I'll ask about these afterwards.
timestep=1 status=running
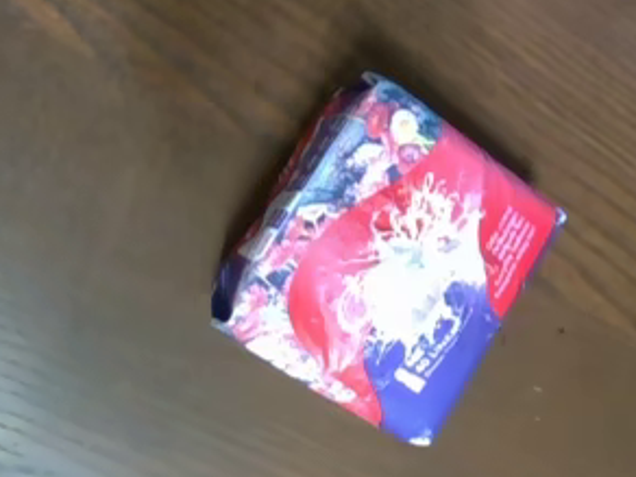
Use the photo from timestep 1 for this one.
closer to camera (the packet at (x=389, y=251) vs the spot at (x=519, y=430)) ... The packet at (x=389, y=251).
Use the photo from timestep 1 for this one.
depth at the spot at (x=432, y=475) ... 387 millimeters.
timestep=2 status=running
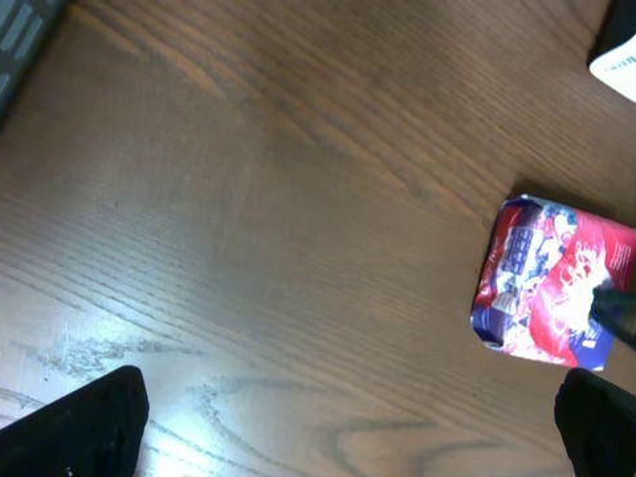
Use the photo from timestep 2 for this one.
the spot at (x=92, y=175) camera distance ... 301 millimeters.
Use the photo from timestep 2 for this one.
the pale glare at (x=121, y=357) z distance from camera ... 319 millimeters.
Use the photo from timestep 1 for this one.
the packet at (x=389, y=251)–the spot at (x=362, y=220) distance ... 17 millimeters.
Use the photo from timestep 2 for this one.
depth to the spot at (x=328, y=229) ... 347 millimeters.
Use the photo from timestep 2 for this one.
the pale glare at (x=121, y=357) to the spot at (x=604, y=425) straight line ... 317 millimeters.
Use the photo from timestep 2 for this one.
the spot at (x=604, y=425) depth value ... 73 millimeters.
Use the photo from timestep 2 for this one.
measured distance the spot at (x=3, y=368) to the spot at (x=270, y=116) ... 252 millimeters.
